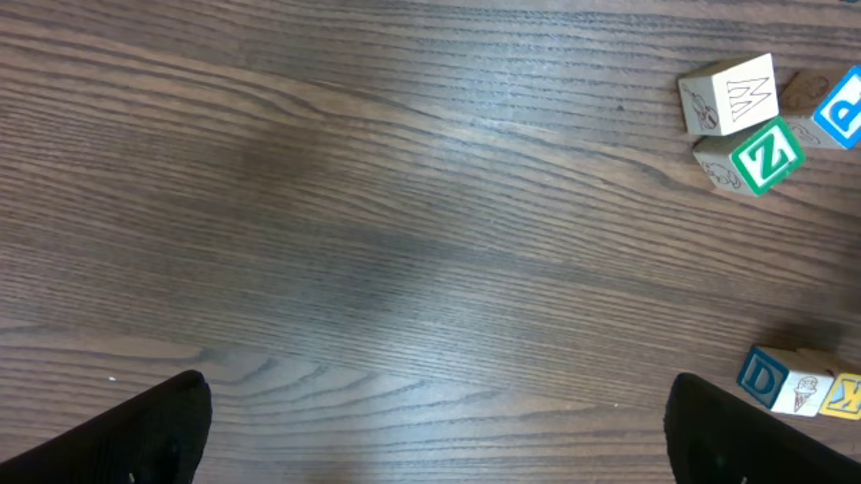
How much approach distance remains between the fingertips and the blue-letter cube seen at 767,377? Approx. 135mm.
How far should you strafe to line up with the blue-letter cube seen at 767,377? My estimate is 209mm right.
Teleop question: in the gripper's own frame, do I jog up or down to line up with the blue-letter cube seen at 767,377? Move the gripper down.
